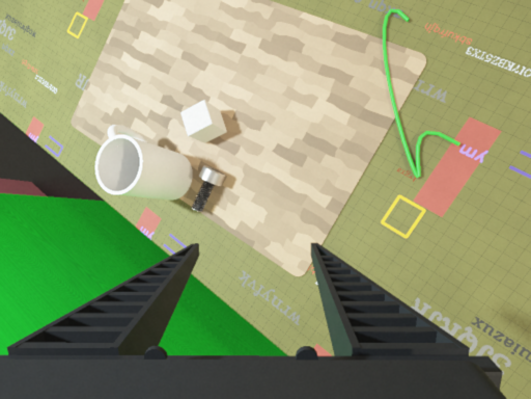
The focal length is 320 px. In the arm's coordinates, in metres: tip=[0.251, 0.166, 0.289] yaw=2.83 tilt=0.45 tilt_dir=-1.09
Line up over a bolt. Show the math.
Bolt: pixel (207, 186)
Spot straight below the gripper: (326, 234)
Error right in the picture ≈ -0.142 m
Error up in the picture ≈ 0.058 m
Picture right, in the arm's axes = (cos(yaw), sin(yaw)) = (cos(2.83), sin(2.83)) = (-0.952, 0.307)
Picture up, in the arm's axes = (-sin(yaw), cos(yaw)) = (-0.307, -0.952)
Move = error right × picture right + error up × picture up = -0.142 × (-0.952, 0.307) + 0.058 × (-0.307, -0.952) = (0.117, -0.099) m
Goal = tip + move = (0.251, 0.166) + (0.117, -0.099) = (0.368, 0.067) m
Length of the move = √(0.117² + (-0.099)²) = 0.153 m
Lined up to begin with (within 0.02 m)? 0.153 ≥ 0.02, so no
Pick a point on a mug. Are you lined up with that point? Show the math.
Mug: pixel (155, 169)
Spot straight below the gripper: (326, 234)
Error right in the picture ≈ -0.178 m
Error up in the picture ≈ 0.073 m
Picture right, in the arm's axes = (cos(yaw), sin(yaw)) = (cos(2.83), sin(2.83)) = (-0.952, 0.307)
Picture up, in the arm's axes = (-sin(yaw), cos(yaw)) = (-0.307, -0.952)
Move = error right × picture right + error up × picture up = -0.178 × (-0.952, 0.307) + 0.073 × (-0.307, -0.952) = (0.147, -0.124) m
Goal = tip + move = (0.251, 0.166) + (0.147, -0.124) = (0.398, 0.042) m
Length of the move = √(0.147² + (-0.124)²) = 0.192 m
Lined up (within 0.02 m)? 0.192 ≥ 0.02, so no
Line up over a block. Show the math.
Block: pixel (203, 122)
Spot straight below the gripper: (326, 234)
Error right in the picture ≈ -0.137 m
Error up in the picture ≈ 0.134 m
Picture right, in the arm's axes = (cos(yaw), sin(yaw)) = (cos(2.83), sin(2.83)) = (-0.952, 0.307)
Picture up, in the arm's axes = (-sin(yaw), cos(yaw)) = (-0.307, -0.952)
Move = error right × picture right + error up × picture up = -0.137 × (-0.952, 0.307) + 0.134 × (-0.307, -0.952) = (0.089, -0.170) m
Goal = tip + move = (0.251, 0.166) + (0.089, -0.170) = (0.340, -0.004) m
Length of the move = √(0.089² + (-0.170)²) = 0.192 m
Lined up to begin with (within 0.02 m)? 0.192 ≥ 0.02, so no
